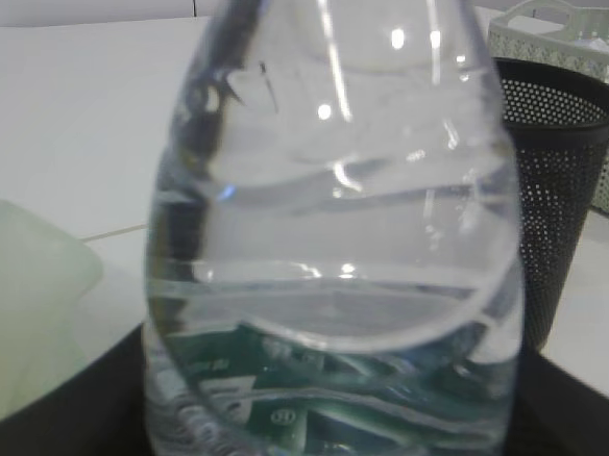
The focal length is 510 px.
1. For the fingertips to meet the pen holder at pixel (563, 165), what sideways, vertical and forward/back shift is required, in metres? Round it.
0.08 right, 0.02 up and 0.06 forward
